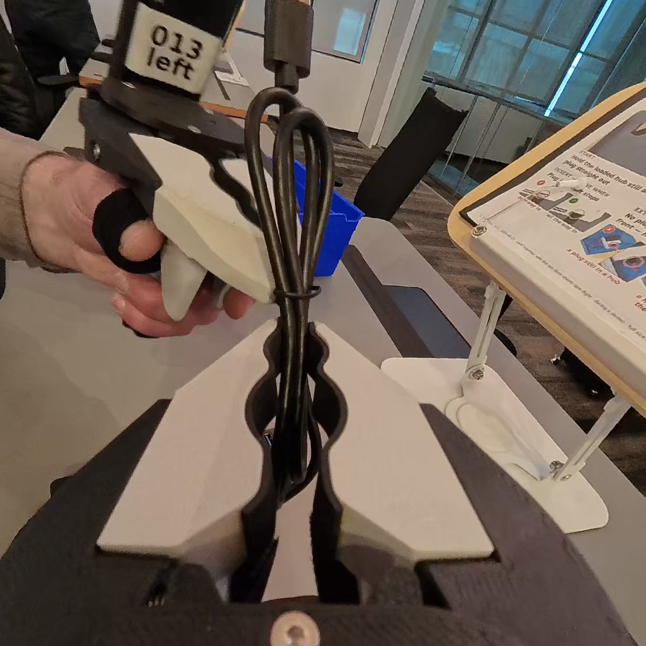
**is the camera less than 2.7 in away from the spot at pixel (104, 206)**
No

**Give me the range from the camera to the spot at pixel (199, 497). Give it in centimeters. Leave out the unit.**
6.7

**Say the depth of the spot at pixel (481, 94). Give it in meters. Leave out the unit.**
4.912

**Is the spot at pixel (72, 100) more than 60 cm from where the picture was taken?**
Yes

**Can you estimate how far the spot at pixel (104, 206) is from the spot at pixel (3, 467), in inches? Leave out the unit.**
8.8

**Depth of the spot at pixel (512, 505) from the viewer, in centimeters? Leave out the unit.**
7.1

